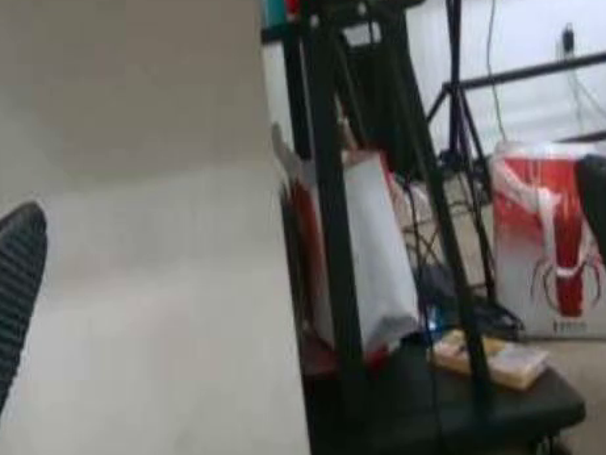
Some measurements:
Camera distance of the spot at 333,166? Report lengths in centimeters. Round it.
100 centimeters.
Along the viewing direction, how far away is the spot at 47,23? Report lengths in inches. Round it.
32 inches.
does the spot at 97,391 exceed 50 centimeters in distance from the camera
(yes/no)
Yes.
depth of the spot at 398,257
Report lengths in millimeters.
1156 millimeters.
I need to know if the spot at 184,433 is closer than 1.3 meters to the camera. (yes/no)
Yes.
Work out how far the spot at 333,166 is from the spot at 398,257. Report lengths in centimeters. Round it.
23 centimeters.
